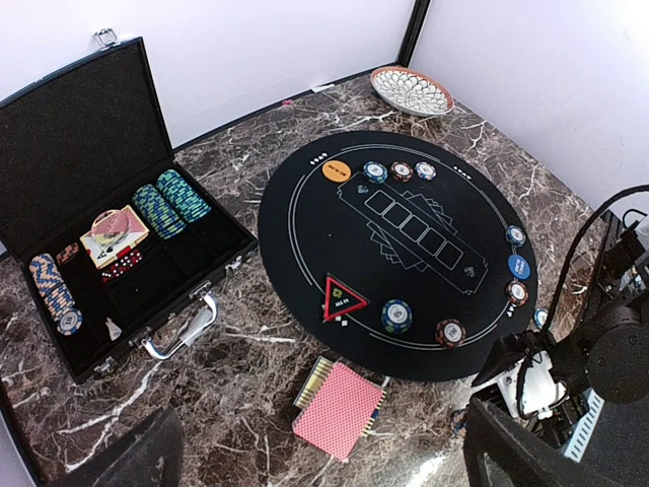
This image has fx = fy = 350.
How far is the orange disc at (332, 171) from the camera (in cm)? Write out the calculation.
Real size ≈ 4.8 cm
Edges: (322, 171), (350, 171)
Apparent size = 350 - 322 = 28 px
Depth = focal length * real size / apparent size = 350 * 4.8 / 28 = 60.0 cm
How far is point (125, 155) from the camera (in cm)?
44.8
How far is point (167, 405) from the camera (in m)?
0.35
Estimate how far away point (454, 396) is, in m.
0.40
